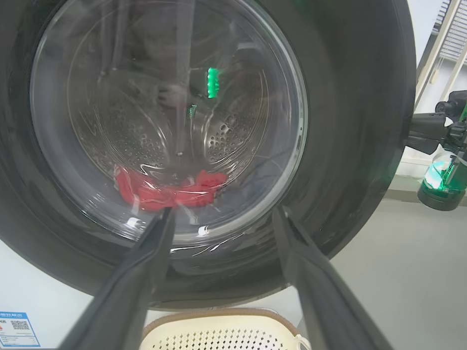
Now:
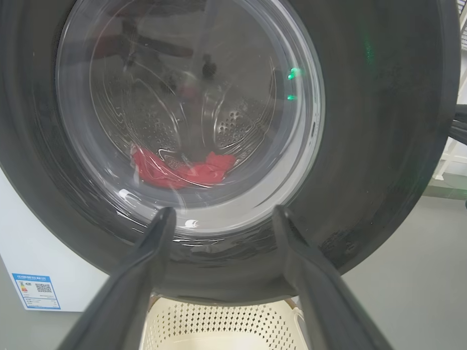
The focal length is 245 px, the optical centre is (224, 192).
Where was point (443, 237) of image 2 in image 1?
[439, 244]
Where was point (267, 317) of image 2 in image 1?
[267, 344]
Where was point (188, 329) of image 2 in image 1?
out of view
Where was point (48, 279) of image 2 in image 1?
[24, 315]
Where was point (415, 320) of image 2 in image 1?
[420, 336]
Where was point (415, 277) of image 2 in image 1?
[416, 289]
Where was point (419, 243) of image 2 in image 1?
[416, 252]
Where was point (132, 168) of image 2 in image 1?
[115, 190]
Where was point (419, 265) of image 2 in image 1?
[418, 275]
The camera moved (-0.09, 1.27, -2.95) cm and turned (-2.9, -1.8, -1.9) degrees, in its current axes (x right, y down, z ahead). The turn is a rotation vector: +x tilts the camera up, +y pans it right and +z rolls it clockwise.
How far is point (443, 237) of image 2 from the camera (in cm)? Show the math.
In image 1: (439, 244)
Lens distortion: too large to triangulate
Depth by eye ≈ 106.2 cm
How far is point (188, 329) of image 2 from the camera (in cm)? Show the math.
In image 1: out of view, so can't triangulate
Depth by eye ≈ 52.2 cm
